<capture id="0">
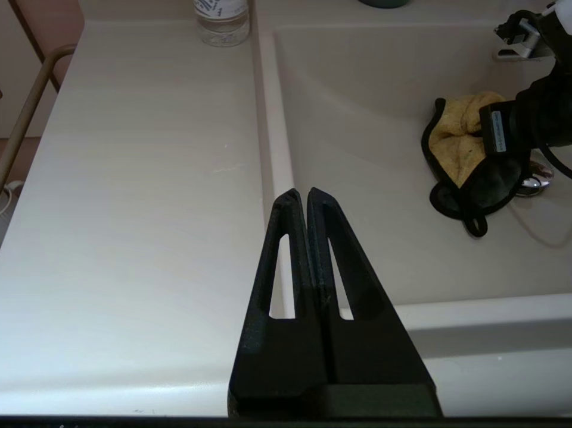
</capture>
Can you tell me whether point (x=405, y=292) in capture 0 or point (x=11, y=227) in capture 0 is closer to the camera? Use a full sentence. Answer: Looking at point (x=405, y=292) in capture 0 and point (x=11, y=227) in capture 0, what sits nearer the lens is point (x=11, y=227) in capture 0.
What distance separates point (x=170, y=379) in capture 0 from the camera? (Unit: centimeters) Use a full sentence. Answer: Point (x=170, y=379) in capture 0 appears at a camera distance of 24.5 centimeters.
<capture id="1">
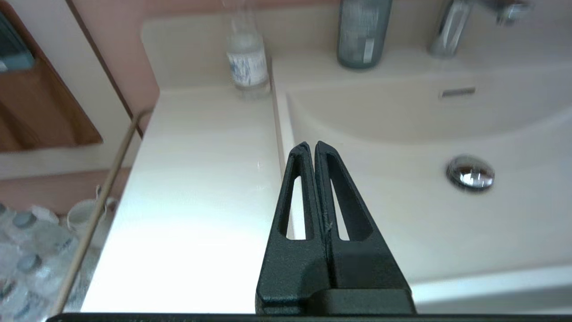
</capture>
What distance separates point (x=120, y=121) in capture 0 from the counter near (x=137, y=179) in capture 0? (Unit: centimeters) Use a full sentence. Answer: Between point (x=120, y=121) in capture 0 and the counter near (x=137, y=179) in capture 0, the distance is 8.4 centimeters.
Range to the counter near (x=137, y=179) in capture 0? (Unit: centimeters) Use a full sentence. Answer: The counter near (x=137, y=179) in capture 0 has a depth from the camera of 34.6 centimeters.
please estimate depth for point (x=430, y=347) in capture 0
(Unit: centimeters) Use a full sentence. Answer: Measured from the camera, point (x=430, y=347) in capture 0 is 25.7 centimeters away.
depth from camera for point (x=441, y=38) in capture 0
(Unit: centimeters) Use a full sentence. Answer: The estimated depth of point (x=441, y=38) in capture 0 from the camera is 45.0 centimeters.
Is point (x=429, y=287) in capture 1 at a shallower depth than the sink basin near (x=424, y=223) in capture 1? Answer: yes
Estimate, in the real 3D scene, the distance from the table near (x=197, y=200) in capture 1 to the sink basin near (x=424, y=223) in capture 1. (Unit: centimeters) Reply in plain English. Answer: Straight-line distance, the table near (x=197, y=200) in capture 1 to the sink basin near (x=424, y=223) in capture 1: 32.8 centimeters.
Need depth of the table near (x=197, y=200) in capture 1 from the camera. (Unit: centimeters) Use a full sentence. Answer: Along the camera's viewing axis, the table near (x=197, y=200) in capture 1 is 37.4 centimeters out.
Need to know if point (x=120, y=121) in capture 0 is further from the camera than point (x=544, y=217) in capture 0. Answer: no
